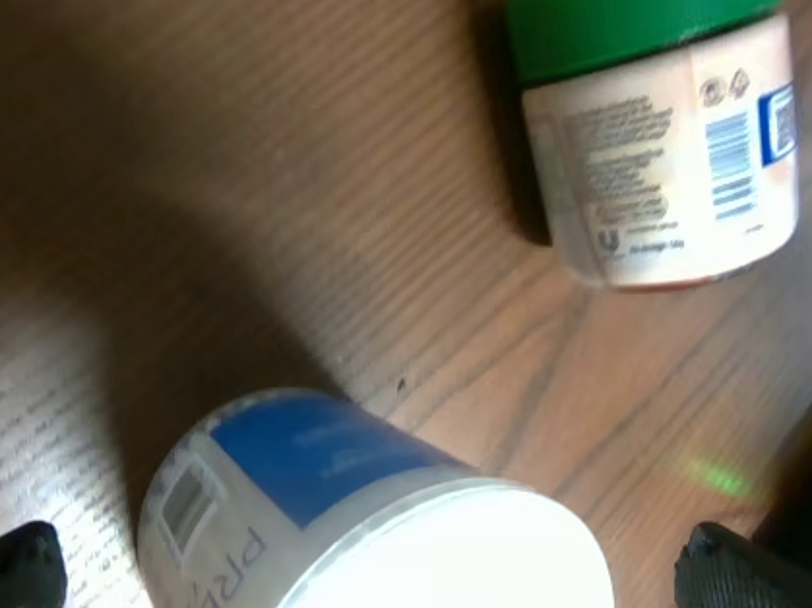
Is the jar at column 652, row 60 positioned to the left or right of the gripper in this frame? From what I can see, right.
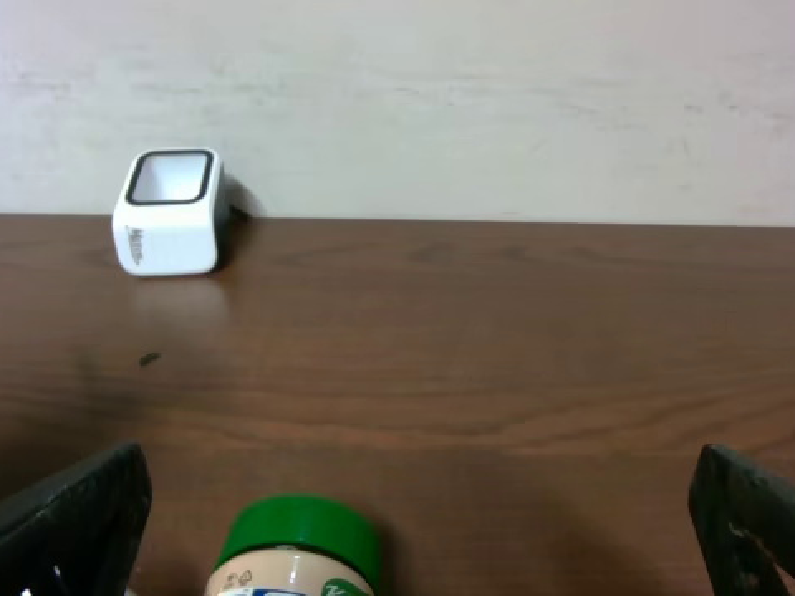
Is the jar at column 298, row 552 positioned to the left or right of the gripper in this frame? From what I can see, left.
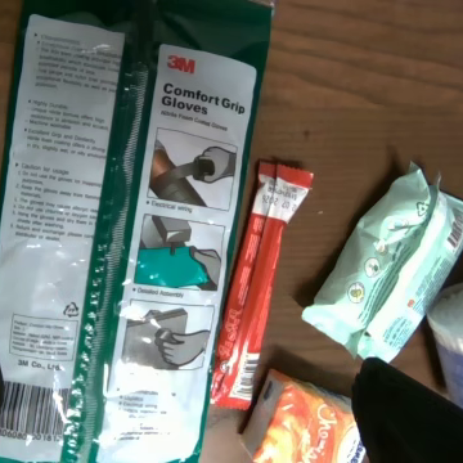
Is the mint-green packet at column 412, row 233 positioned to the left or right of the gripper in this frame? From what I can see, right.
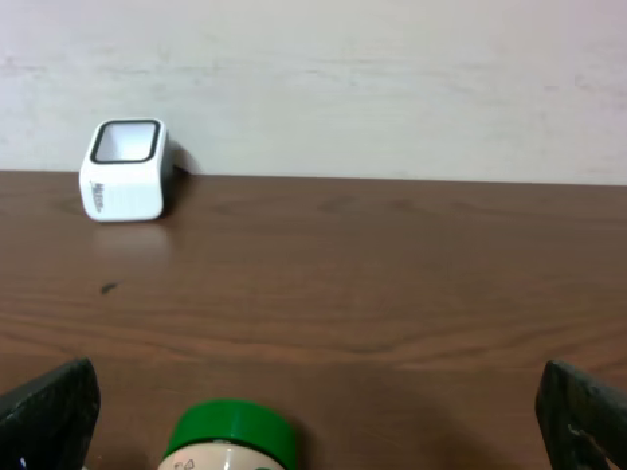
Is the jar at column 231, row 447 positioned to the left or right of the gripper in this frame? From what I can see, left.
